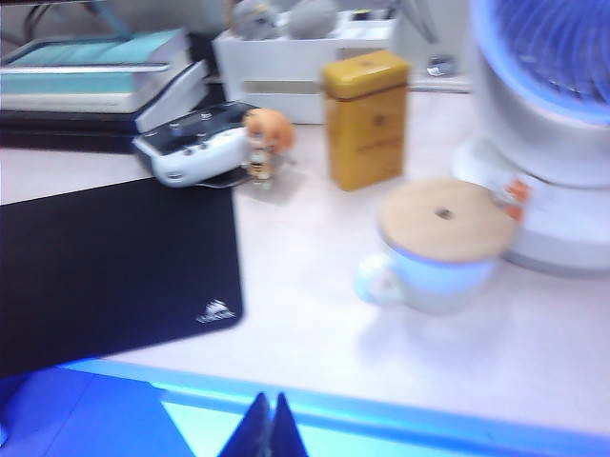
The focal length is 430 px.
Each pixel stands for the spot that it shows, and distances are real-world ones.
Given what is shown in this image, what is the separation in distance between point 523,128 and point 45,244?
20.18 inches

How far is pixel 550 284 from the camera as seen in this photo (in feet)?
1.24

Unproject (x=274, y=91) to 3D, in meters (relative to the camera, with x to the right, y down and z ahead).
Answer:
(-0.051, -0.195, 0.626)

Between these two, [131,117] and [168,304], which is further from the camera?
[131,117]

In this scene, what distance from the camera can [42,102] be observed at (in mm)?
648

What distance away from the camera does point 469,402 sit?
30.7 cm

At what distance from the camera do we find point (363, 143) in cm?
47.5

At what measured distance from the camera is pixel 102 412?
1.13 meters

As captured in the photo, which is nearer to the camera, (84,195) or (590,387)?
(590,387)

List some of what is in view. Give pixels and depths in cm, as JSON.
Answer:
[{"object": "yellow tin", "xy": [367, 117], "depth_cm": 45.7}, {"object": "lidded mug", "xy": [439, 247], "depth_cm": 31.3}]

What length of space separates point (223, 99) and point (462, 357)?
58.0cm

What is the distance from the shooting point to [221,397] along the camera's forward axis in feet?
1.21

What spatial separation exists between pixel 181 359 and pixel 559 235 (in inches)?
12.80

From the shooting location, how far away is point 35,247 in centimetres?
48.2

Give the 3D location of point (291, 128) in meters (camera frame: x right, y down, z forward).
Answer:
(-0.022, -0.112, 0.488)

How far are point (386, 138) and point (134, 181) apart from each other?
0.33 m

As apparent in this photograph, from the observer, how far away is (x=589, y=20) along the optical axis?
288 mm

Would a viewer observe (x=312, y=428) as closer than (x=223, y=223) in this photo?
Yes
